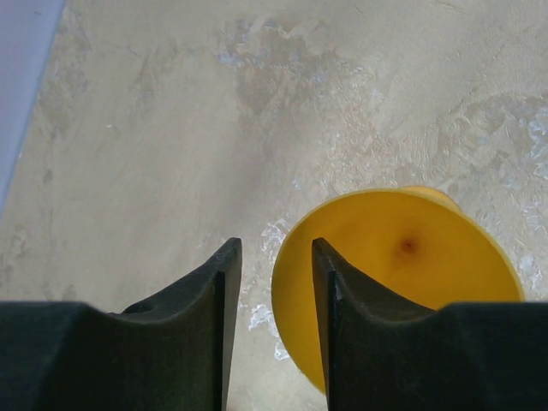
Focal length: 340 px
farthest of the point at <389, 239> and the point at <322, 85>: point at <322, 85>
estimated depth of the point at <22, 177> (cm): 47.3
sensor-to-point at <161, 337> distance (cm): 5.0
